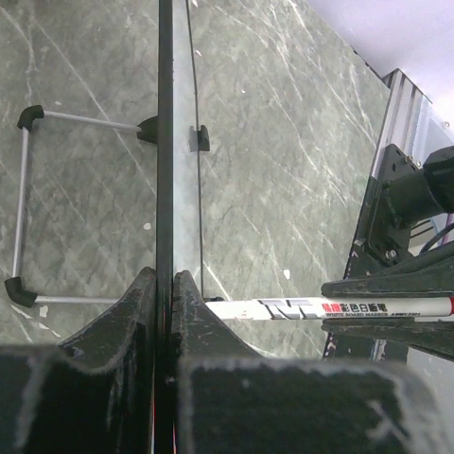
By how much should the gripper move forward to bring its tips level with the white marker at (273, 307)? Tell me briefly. Close to 1.0 centimetres.
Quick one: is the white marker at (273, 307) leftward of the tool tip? no
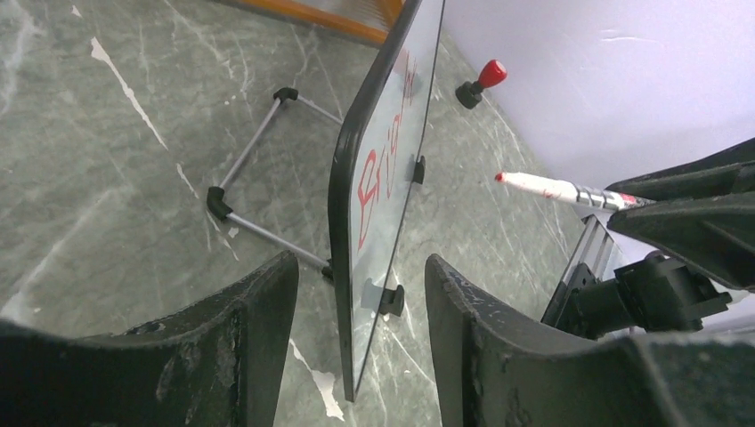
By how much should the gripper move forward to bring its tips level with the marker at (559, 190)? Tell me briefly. Close to 3.9 centimetres.
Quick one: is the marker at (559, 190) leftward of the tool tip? no
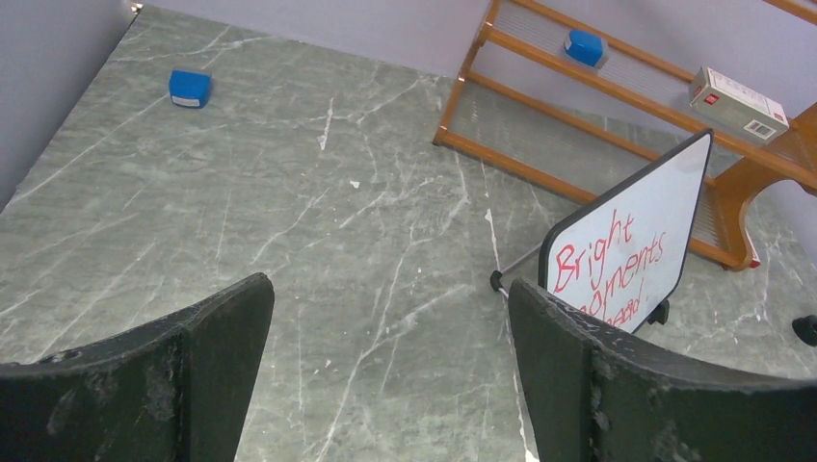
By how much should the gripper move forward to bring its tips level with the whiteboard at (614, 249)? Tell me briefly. Close to 13.7 centimetres.
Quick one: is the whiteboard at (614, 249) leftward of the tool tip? no
